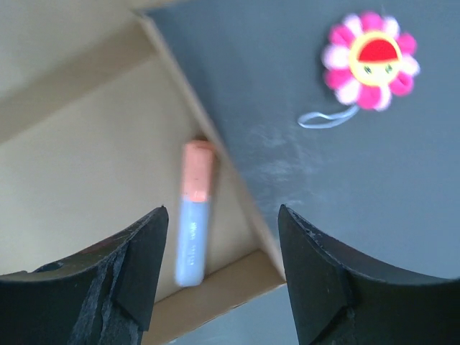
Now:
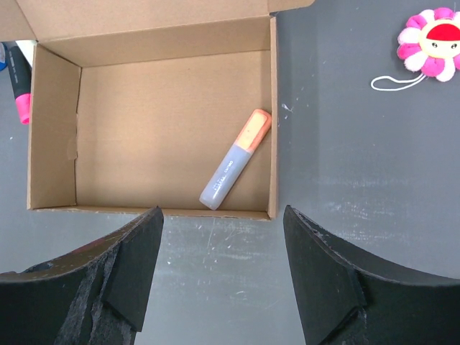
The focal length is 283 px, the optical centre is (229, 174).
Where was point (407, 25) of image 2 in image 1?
[331, 40]
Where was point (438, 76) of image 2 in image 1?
[375, 107]
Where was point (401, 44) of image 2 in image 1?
[328, 69]
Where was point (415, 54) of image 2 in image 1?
[347, 84]
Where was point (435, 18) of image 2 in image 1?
[364, 30]
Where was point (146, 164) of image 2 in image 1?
hidden
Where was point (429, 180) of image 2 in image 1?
[375, 222]
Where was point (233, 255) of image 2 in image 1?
out of view
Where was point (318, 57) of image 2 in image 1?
[224, 93]
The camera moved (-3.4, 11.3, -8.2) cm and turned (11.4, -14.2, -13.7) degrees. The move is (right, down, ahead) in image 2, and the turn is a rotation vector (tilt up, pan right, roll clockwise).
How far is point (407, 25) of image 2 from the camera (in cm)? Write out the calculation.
Same point in image 1: (331, 40)
Lens distortion: small
Corrected for the turn = (331, 40) rotated by (-11.4, 14.2, 13.7) degrees = (435, 128)
Parallax in y = 128 - 25 = 103 px
Pixels from centre = 128 - 174 = -46 px
Depth = (focal length * move down - pixels from centre * move ahead) / parallax = (283 * 11.3 - (-46) * (-8.2)) / 103 = (3197.9 - 377.2) / 103 = 2820.7 / 103 = 27.4 cm
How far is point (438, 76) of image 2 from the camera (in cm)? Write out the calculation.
Same point in image 1: (375, 107)
Lens distortion: small
Corrected for the turn = (375, 107) rotated by (-11.4, 14.2, 13.7) degrees = (483, 209)
Parallax in y = 209 - 76 = 133 px
Pixels from centre = 209 - 174 = 35 px
Depth = (focal length * move down - pixels from centre * move ahead) / parallax = (283 * 11.3 - 35 * (-8.2)) / 133 = (3197.9 - (-287)) / 133 = 3484.9 / 133 = 26.2 cm
